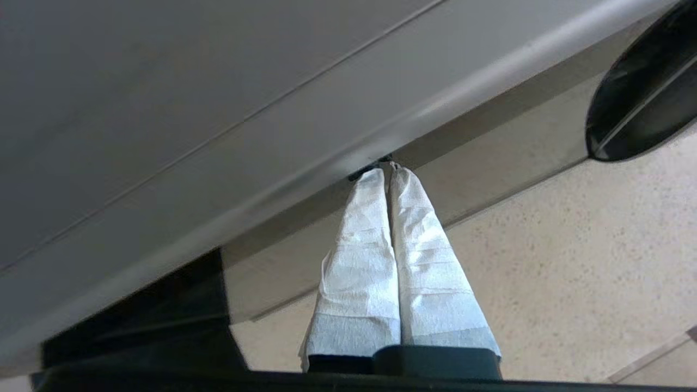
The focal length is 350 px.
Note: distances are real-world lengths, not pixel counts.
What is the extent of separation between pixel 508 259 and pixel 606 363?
0.104m

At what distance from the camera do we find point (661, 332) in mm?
266

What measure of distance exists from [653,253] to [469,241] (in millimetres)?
138

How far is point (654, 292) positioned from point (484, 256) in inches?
4.98

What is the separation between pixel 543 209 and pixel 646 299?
9.9 cm

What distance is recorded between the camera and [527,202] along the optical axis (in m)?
0.306

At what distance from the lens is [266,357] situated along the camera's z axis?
0.372m

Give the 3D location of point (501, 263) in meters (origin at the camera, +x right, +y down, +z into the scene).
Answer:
(0.132, 0.057, 0.306)

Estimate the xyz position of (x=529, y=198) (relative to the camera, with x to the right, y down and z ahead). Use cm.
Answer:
(15.7, 0.1, 30.7)

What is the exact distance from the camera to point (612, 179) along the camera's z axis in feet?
0.944

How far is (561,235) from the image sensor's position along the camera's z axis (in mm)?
294

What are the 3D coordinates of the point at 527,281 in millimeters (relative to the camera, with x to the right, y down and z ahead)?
(151, 72, 297)

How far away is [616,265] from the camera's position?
11.02 inches

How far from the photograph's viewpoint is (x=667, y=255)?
270 mm

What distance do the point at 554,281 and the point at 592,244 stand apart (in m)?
0.043

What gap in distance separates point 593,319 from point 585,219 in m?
0.080

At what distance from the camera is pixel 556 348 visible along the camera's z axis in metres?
0.285

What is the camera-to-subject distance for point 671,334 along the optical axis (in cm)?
26.4
